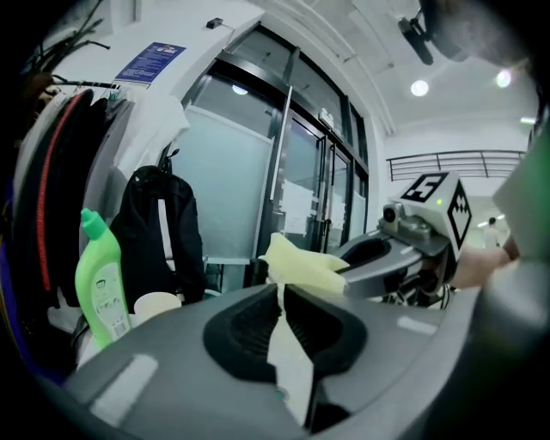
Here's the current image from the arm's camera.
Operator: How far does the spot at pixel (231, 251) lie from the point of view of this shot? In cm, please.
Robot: 107.1 centimeters
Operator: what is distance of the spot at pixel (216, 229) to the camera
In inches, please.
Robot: 39.1 inches
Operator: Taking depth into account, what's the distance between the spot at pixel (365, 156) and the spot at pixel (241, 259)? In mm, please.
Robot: 3699 millimeters
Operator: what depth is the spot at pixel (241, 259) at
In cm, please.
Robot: 112.3 centimeters
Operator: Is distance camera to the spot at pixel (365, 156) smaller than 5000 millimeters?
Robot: Yes
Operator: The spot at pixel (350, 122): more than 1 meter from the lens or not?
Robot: Yes
